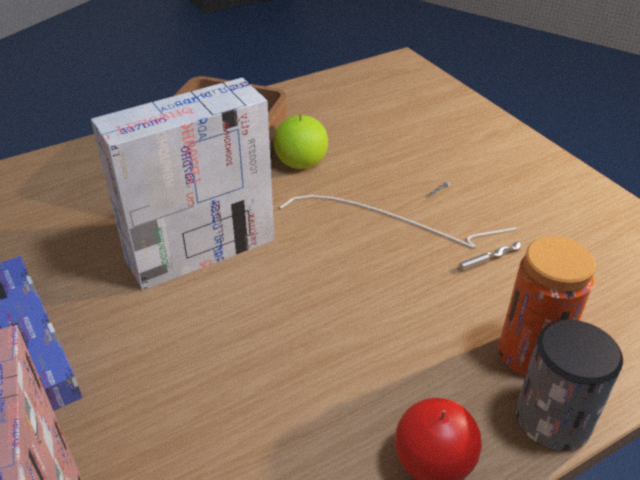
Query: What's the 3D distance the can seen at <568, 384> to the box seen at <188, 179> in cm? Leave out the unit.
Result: 43.7
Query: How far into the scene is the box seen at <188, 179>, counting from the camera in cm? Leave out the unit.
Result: 76.0
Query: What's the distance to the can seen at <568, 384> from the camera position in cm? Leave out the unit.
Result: 59.6
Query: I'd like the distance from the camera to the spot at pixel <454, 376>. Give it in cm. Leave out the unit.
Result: 72.6
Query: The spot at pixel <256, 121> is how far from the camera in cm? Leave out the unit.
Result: 76.3
